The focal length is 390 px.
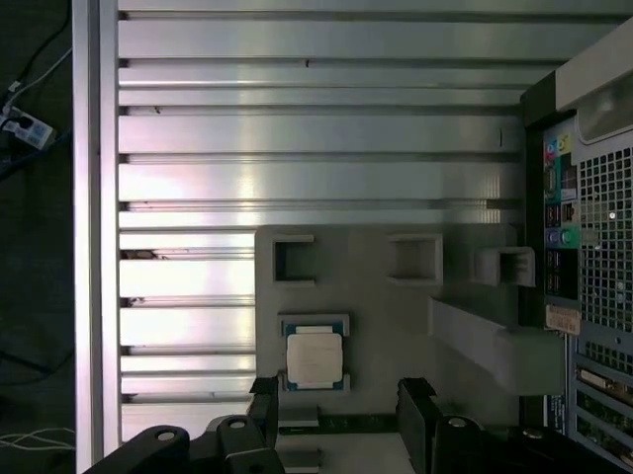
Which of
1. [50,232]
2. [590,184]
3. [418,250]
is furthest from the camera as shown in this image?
[50,232]

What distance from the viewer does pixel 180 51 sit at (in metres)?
0.319

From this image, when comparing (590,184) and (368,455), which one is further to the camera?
(368,455)

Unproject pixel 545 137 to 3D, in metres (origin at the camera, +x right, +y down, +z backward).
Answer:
(0.181, -0.082, -0.306)

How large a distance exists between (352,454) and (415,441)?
0.226 m

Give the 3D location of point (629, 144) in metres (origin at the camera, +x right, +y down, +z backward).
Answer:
(0.184, -0.057, -0.228)

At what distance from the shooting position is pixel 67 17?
1.101 meters

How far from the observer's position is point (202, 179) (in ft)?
1.050

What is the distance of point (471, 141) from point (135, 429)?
1.201 ft

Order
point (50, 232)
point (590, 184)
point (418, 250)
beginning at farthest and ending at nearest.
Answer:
point (50, 232), point (418, 250), point (590, 184)

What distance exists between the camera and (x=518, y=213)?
0.327m

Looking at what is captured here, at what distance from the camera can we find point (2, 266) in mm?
1087

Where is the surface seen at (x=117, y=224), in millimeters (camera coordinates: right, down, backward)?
(-163, -14, -319)

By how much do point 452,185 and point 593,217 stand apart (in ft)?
0.340

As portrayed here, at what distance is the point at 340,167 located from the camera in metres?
0.323

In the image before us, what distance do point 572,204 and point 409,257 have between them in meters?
0.121

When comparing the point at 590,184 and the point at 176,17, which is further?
the point at 176,17

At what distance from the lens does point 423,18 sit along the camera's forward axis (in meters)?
0.324

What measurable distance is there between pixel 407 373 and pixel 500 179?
7.08 inches

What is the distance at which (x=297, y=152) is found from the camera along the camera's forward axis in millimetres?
322

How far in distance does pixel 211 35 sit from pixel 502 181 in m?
0.272

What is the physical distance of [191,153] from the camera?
1.051ft

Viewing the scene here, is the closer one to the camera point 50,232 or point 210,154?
point 210,154
